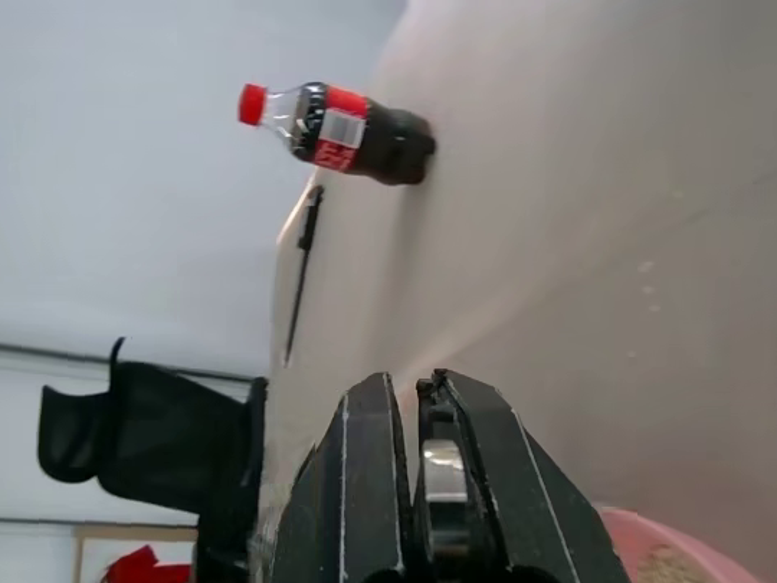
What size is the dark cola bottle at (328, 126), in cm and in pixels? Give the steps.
Physical size ~ 15.1 cm
Edges: (241, 99), (429, 158)
Size in pixels = sqrt((429 - 241)**2 + (158 - 99)**2) = 197 px
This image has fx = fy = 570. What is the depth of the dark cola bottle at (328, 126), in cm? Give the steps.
Distance = focal length * physical size / size in pixels = 570 * 15.1 / 197 = 43.7 cm
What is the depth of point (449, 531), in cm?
6.1
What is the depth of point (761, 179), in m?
0.20
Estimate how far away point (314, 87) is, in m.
0.43
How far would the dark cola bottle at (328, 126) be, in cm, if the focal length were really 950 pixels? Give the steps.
Distance = focal length * physical size / size in pixels = 950 * 15.1 / 197 = 72.8 cm
